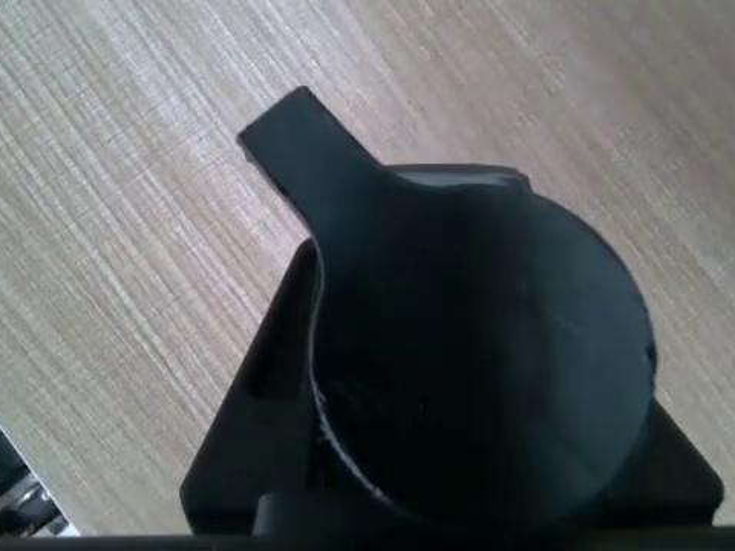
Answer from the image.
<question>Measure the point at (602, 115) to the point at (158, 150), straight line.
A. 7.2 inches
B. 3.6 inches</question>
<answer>A</answer>
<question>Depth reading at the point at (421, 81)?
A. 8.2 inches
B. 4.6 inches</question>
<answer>A</answer>
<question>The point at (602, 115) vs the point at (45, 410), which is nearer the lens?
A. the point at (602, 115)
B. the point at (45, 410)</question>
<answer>B</answer>
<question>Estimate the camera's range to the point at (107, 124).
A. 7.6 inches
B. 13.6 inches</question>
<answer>A</answer>
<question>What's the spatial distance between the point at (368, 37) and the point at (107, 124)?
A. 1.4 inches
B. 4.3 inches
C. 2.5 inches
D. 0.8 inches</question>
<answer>B</answer>
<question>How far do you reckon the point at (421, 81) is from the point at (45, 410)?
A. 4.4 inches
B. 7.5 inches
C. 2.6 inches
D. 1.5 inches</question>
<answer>B</answer>
